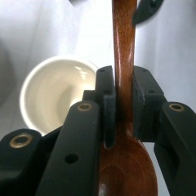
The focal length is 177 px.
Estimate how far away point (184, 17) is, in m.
0.208
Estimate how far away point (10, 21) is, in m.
0.213
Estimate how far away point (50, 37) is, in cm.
20.7
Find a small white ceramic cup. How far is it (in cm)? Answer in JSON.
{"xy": [52, 92], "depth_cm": 15.9}
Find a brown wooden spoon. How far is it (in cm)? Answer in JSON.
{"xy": [123, 61], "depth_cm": 9.6}
